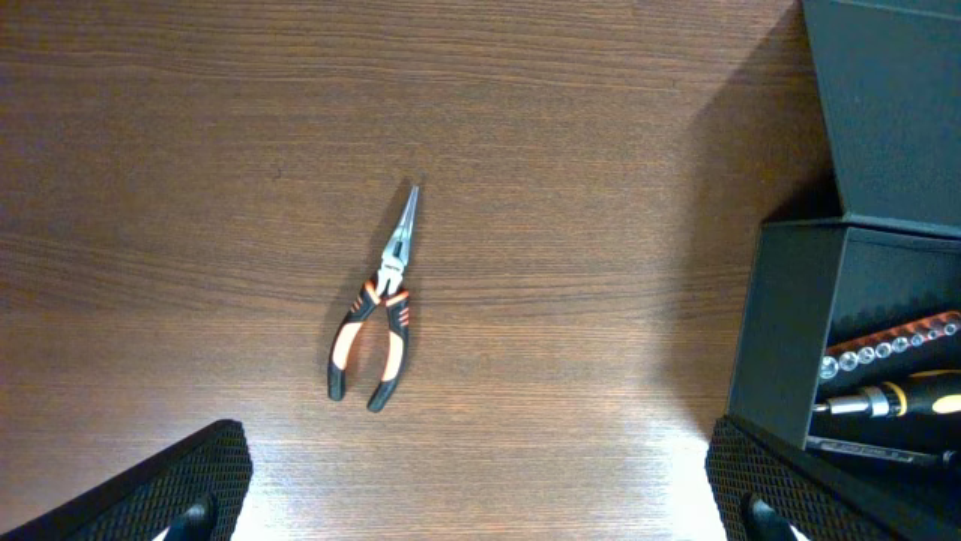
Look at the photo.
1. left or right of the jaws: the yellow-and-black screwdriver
Right.
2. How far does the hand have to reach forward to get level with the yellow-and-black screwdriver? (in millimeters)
206mm.
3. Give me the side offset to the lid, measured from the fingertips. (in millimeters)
Right by 285mm.
